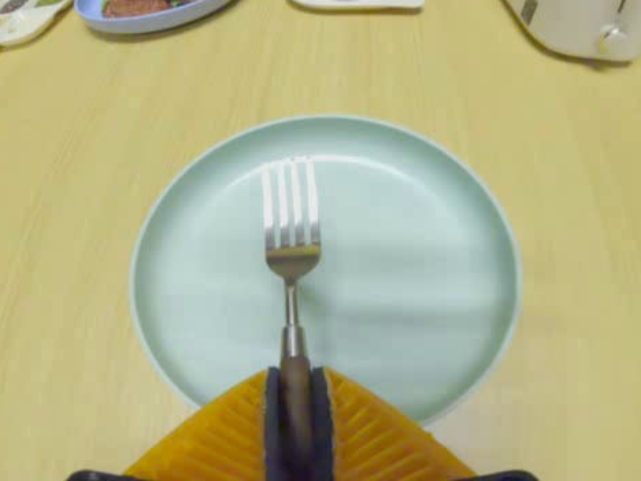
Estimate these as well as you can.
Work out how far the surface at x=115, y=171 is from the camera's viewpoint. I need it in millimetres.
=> 289 mm.
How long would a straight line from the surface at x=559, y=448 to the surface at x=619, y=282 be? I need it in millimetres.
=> 125 mm.
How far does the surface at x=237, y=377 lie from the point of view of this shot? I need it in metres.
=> 0.218 m.
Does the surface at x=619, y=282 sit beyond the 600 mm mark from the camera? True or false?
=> False.
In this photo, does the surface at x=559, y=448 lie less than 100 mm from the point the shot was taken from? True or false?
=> False.
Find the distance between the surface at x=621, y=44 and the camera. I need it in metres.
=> 0.294 m.
